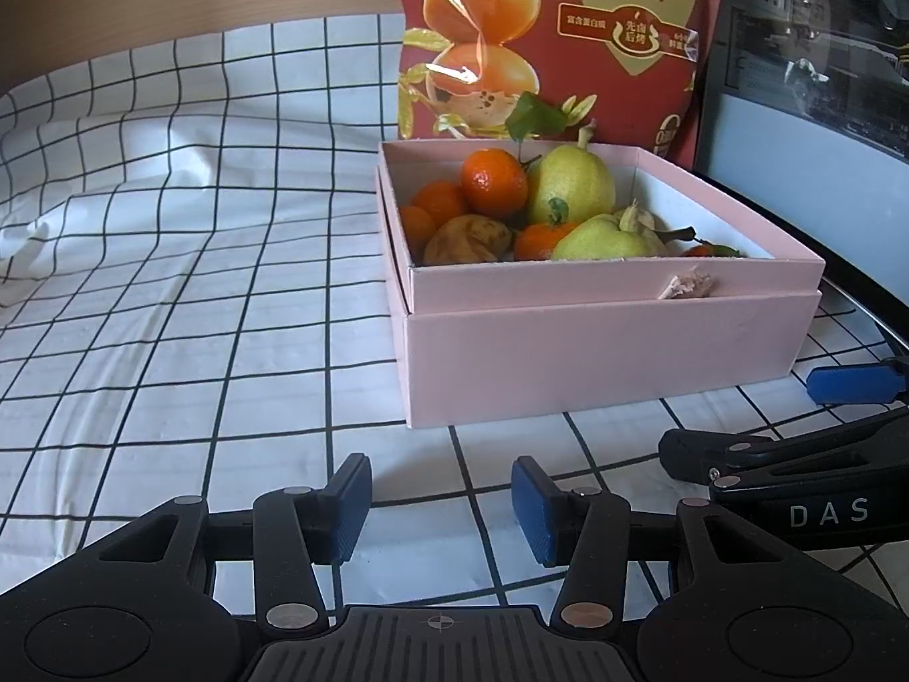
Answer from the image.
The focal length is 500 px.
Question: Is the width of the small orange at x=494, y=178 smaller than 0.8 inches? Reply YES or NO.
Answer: NO

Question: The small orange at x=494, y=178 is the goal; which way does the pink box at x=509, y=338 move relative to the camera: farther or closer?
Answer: farther

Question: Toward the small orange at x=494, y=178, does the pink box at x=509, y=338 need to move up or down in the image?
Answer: up

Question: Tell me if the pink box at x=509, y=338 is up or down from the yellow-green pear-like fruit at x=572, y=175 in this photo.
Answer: down

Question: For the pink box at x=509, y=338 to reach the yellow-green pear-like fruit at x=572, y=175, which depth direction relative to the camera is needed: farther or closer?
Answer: farther

